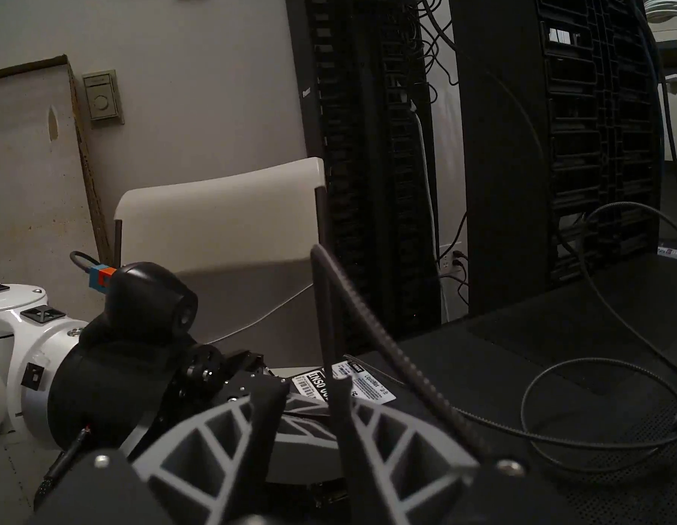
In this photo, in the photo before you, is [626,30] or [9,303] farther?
[626,30]

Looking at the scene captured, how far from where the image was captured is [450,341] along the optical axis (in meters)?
0.330

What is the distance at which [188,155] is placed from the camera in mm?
956

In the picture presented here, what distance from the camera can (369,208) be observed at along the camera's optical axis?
41.76 inches

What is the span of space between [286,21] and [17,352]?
44.25 inches

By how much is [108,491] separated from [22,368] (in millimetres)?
159

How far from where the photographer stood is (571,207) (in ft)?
1.482

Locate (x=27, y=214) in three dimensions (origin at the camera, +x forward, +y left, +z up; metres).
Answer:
(0.711, 0.697, 0.121)

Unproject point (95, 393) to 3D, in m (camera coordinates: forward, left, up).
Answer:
(0.155, 0.116, -0.062)

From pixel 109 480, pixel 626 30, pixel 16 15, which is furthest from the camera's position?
pixel 16 15

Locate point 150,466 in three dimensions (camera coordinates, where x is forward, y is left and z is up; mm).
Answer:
(70, 41, -44)

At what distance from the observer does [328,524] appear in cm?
15.8

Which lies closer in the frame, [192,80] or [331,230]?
[331,230]

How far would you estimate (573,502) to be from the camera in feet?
0.502

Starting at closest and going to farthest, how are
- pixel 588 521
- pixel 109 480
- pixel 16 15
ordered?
pixel 109 480 < pixel 588 521 < pixel 16 15

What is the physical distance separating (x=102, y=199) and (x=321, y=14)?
0.744 meters

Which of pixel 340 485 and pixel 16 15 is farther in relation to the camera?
pixel 16 15

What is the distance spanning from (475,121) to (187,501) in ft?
1.766

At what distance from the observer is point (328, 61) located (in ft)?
3.159

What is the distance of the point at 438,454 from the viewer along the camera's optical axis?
79 millimetres

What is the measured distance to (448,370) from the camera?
283 millimetres

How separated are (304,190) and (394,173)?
42.6 cm

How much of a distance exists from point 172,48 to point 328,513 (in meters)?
1.096
